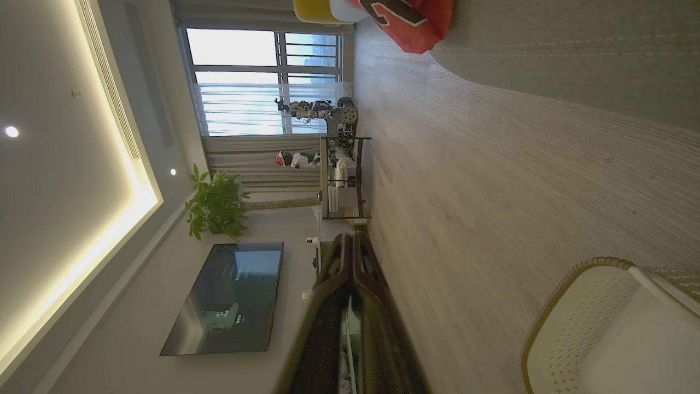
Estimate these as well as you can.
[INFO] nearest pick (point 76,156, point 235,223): point 76,156
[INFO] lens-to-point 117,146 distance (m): 2.93
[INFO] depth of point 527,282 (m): 0.65
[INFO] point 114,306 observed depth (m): 2.40
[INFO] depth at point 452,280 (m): 1.03
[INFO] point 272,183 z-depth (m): 4.07
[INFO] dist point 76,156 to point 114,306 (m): 1.44
